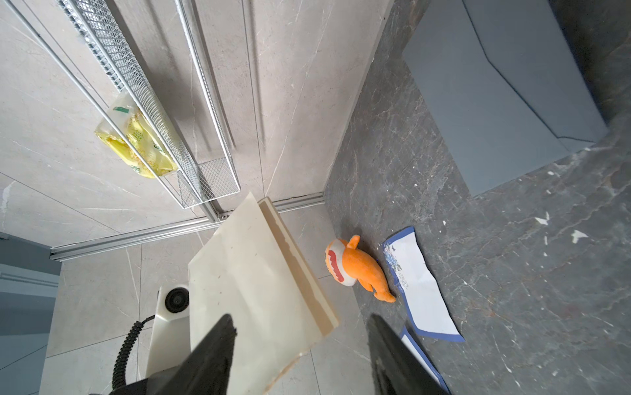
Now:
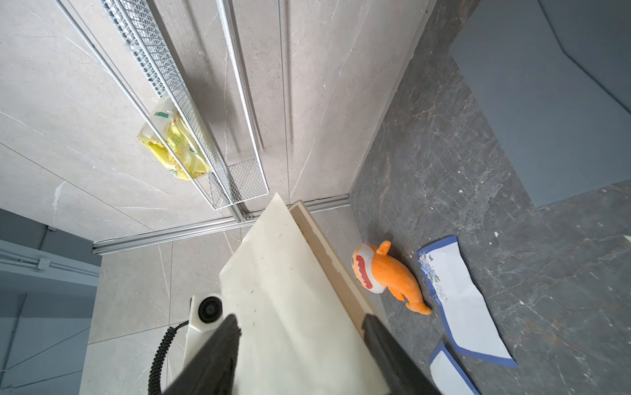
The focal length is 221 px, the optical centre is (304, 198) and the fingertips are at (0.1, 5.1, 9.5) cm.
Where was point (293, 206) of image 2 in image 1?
[262, 201]
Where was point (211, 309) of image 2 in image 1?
[178, 299]
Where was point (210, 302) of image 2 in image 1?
[177, 293]
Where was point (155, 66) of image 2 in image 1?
[110, 59]
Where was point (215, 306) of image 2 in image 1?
[182, 296]
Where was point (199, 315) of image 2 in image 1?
[166, 306]
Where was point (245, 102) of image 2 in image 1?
[210, 98]
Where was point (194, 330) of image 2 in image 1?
[160, 320]
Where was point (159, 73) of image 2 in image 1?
[114, 67]
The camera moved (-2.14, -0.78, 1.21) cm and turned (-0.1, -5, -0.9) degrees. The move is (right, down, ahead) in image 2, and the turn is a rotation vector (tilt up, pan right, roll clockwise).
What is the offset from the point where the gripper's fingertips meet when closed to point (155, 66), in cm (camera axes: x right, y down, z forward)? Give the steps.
Match in image 1: (110, 59)
Lens distortion: small, but non-square pixels can throw off triangulation
Estimated depth ≈ 22.2 cm
Right of the camera ≈ -14.9 cm
Down from the camera ≈ -12.3 cm
From the fingertips = (right, down, depth) - fingertips = (-14.9, -12.3, 22.2) - (0.1, 5.1, 9.5) = (-15.0, -17.4, 12.7) cm
Between the fingers? no
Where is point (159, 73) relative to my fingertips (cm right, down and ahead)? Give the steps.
Match in image 1: (114, 67)
Lens distortion: small
With the camera's turn undone = (114, 67) rotated by (0.1, 5, 0.9) degrees = (147, 73)
Disparity in x = 147 - 159 = -12 px
Pixels from centre = 147 - 304 = -157 px
Depth = (focal length × move right - pixels from centre × move ahead) / disparity = (221 × (-2.14) - (-157) × 1.21) / (-12) = (-472.94 - (-189.97)) / (-12) = -282.97 / (-12) = 23.6 cm
Right of the camera ≈ -15.5 cm
Down from the camera ≈ -12.4 cm
From the fingertips = (right, down, depth) - fingertips = (-15.5, -12.4, 23.6) - (0.1, 5.1, 9.5) = (-15.6, -17.5, 14.1) cm
Between the fingers? no
